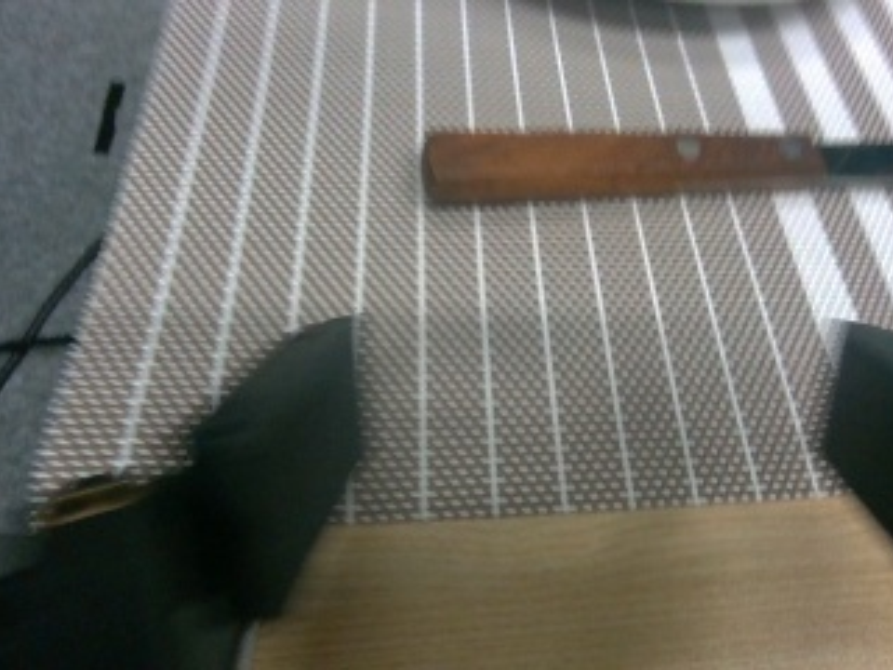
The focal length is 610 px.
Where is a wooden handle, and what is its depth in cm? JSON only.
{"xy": [484, 166], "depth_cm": 13.2}
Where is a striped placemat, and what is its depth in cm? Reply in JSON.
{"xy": [598, 355], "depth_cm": 12.7}
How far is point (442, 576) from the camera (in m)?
0.103
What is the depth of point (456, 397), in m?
0.118
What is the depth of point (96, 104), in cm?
87.0
